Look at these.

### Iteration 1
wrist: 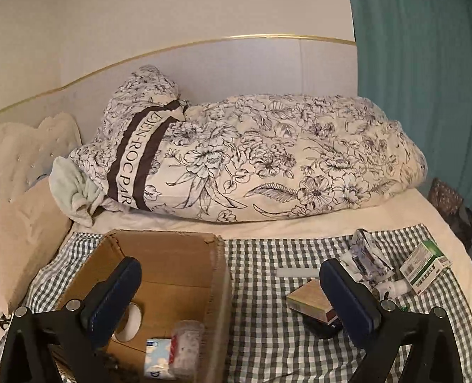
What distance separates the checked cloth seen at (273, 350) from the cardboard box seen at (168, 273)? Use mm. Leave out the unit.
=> 245

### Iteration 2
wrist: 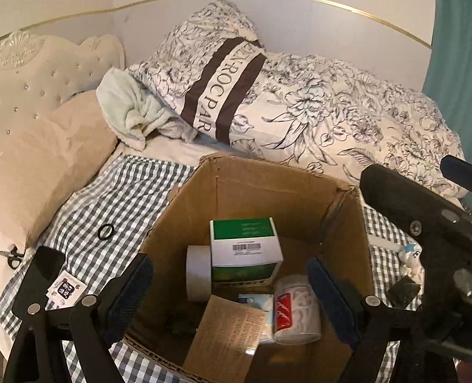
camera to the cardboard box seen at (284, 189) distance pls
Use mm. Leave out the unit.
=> 321

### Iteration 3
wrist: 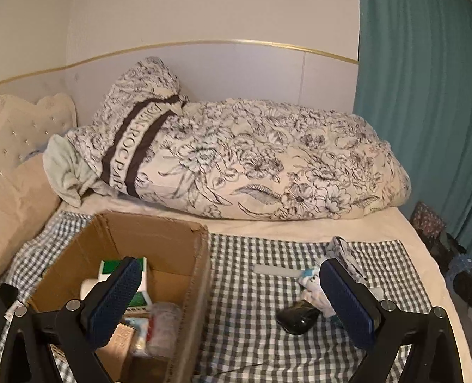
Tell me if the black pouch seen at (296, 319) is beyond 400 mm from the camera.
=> No

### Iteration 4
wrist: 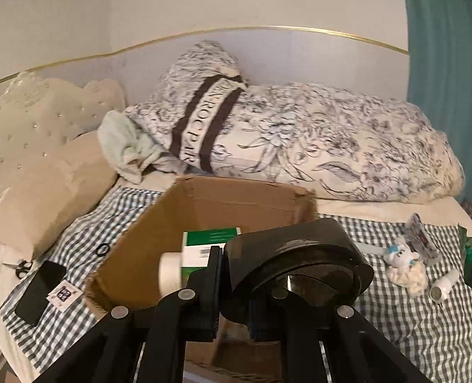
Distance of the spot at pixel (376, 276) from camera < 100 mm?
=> No
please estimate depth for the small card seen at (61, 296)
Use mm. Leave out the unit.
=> 275
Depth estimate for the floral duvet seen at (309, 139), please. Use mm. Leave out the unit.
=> 545
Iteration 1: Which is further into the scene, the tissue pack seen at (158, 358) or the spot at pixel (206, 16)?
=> spot at pixel (206, 16)
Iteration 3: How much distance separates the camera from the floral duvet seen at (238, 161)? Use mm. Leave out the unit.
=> 593

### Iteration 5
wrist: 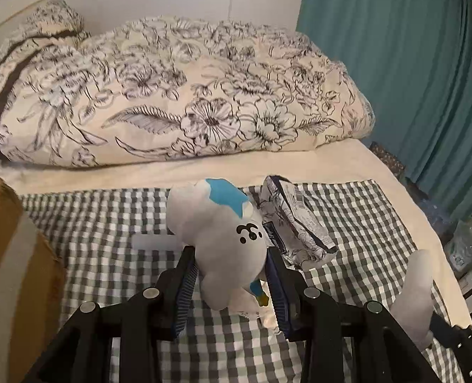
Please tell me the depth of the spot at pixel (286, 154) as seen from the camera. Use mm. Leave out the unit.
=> 455
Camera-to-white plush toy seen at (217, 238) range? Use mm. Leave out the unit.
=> 101
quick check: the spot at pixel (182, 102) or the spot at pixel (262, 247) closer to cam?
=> spot at pixel (262, 247)

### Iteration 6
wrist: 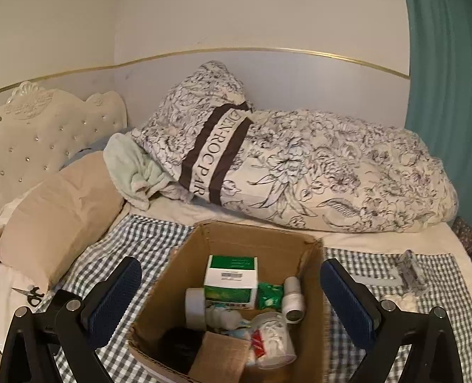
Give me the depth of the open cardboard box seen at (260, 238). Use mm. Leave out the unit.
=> 385
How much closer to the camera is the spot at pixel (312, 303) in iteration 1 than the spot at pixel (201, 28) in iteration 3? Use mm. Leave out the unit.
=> 700
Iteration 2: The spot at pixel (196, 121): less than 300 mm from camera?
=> No
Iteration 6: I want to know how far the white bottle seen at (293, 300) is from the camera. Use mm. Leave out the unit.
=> 339
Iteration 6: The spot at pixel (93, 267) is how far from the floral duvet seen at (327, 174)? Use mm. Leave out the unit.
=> 667
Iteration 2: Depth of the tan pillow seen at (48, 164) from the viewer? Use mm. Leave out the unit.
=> 364
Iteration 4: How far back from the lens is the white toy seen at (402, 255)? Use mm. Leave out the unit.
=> 316
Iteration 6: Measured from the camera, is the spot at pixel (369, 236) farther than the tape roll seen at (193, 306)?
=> Yes
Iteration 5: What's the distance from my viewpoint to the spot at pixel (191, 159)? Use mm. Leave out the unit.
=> 405
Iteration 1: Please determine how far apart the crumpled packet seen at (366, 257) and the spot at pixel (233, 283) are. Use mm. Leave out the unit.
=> 284
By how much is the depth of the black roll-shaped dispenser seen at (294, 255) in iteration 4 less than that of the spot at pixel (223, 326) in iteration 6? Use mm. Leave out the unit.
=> 236
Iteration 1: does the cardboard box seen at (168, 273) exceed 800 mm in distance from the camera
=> No
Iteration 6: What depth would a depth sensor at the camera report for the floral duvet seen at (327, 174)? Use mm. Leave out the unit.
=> 579
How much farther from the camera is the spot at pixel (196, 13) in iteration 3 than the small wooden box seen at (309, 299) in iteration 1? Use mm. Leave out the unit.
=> 634
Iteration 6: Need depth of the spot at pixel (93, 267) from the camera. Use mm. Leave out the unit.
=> 424
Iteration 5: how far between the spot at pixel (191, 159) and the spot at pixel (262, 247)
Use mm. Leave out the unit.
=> 325
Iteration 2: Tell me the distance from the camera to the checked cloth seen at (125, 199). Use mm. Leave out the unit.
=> 430
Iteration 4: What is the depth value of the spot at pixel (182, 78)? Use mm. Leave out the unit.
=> 746
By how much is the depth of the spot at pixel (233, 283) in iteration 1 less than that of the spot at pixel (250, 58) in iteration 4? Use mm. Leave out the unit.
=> 687
